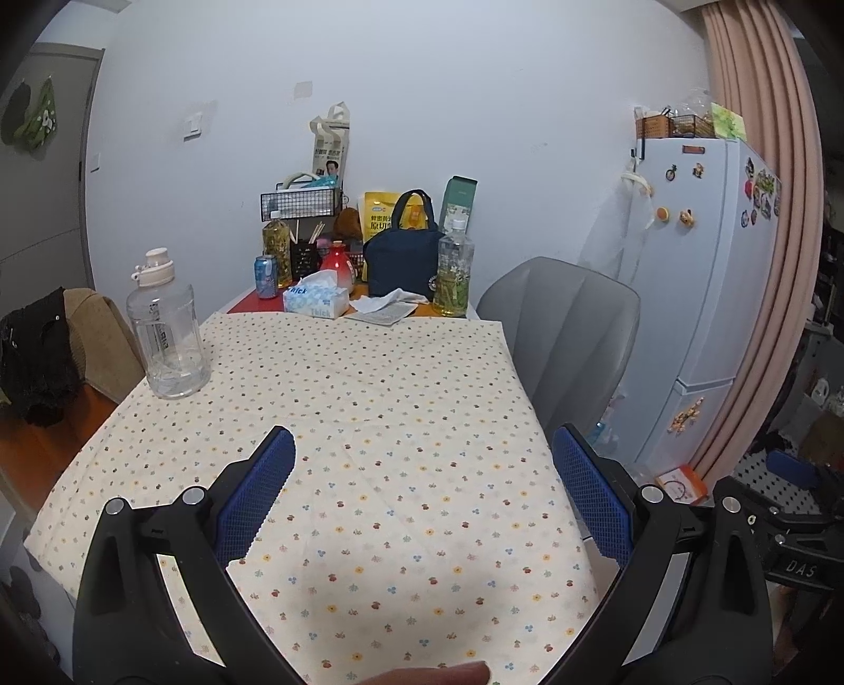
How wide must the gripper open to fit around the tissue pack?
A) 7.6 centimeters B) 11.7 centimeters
A

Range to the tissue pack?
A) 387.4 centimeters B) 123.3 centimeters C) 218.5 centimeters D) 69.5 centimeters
D

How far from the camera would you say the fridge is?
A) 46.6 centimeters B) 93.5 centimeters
B

